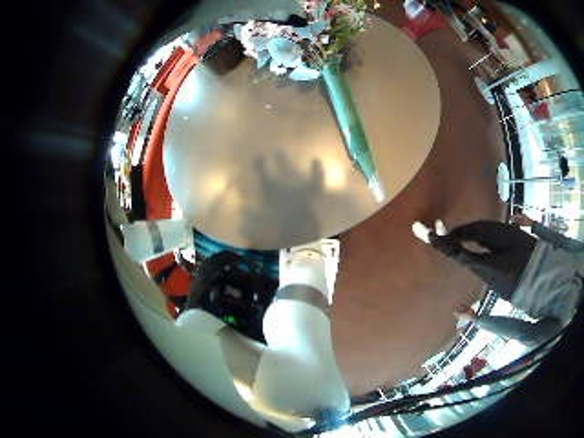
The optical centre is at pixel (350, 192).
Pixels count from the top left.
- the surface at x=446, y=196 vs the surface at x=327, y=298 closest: The surface at x=327, y=298.
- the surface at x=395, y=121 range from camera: 25.4 cm.
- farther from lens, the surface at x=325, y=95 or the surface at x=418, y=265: The surface at x=418, y=265.
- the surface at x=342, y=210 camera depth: 24.2 cm.
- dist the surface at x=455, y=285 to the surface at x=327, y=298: 185.1 cm.
